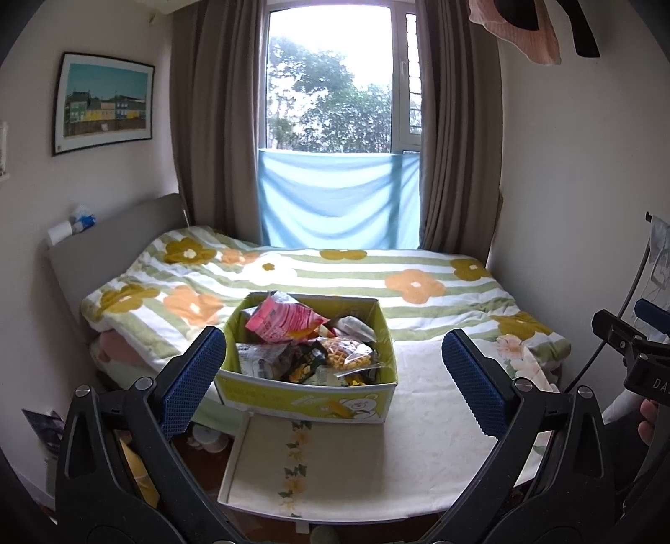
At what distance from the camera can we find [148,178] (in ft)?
3.968

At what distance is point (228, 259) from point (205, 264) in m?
0.150

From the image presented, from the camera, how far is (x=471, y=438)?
0.334 metres

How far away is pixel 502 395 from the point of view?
6.2 centimetres

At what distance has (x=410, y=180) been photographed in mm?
1614

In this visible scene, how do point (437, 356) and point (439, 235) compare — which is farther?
point (439, 235)

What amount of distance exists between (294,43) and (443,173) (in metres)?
1.341

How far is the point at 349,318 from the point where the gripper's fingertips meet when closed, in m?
0.387

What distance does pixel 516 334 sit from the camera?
2.412ft

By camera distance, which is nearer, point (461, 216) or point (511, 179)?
point (511, 179)

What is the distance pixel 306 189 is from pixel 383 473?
1.595 m

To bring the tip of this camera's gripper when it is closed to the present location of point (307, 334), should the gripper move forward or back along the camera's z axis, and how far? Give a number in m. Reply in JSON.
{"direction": "forward", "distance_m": 0.302}

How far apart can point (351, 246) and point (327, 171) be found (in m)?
0.537

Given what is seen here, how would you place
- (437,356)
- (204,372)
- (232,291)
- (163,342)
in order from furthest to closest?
1. (232,291)
2. (163,342)
3. (437,356)
4. (204,372)

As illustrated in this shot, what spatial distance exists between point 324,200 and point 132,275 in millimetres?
1242

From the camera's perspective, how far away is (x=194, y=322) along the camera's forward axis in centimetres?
84.6

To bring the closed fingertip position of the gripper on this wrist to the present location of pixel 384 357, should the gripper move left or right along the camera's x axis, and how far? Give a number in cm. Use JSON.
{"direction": "right", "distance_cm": 9.0}

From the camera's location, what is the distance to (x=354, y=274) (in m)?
1.265

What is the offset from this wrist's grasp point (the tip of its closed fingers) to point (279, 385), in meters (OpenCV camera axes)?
(-0.081, 0.152, 0.206)

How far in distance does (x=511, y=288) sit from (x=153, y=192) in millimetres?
2206

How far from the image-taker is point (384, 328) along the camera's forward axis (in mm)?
486

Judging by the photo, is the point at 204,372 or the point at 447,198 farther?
the point at 447,198

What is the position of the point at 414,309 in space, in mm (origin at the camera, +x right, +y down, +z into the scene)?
(331, 216, 1019)

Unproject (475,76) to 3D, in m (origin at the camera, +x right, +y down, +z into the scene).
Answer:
(0.871, -1.120, 1.118)

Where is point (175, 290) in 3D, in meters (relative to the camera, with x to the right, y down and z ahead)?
(-0.663, 0.137, 0.916)

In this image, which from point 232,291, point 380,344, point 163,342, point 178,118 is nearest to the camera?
point 380,344

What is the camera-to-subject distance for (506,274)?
4.197 ft
